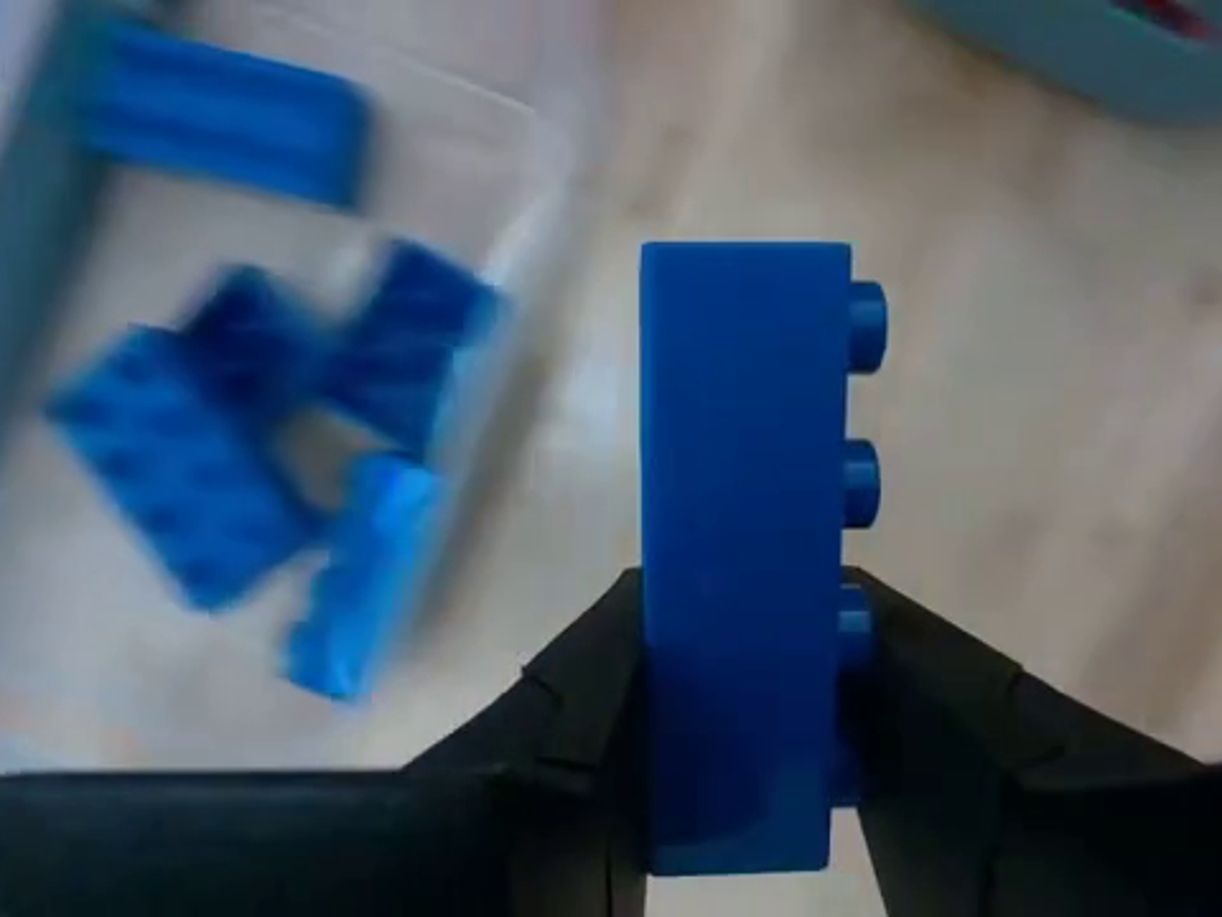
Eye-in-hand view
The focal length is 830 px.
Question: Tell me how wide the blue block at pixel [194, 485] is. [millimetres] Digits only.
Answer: 33

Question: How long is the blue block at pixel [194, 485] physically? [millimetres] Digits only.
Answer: 62

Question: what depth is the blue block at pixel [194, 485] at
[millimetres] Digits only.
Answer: 193

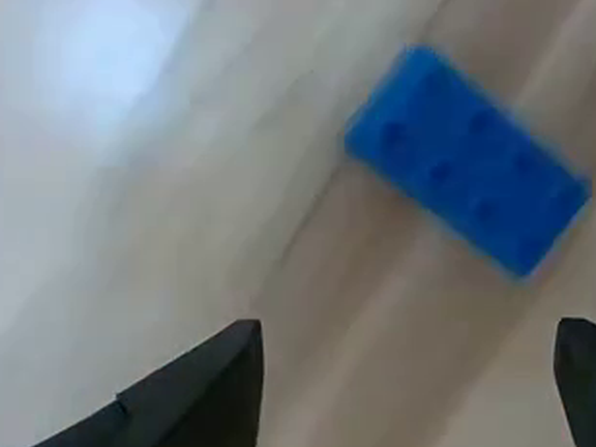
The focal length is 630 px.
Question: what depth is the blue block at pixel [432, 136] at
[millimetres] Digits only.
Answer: 162

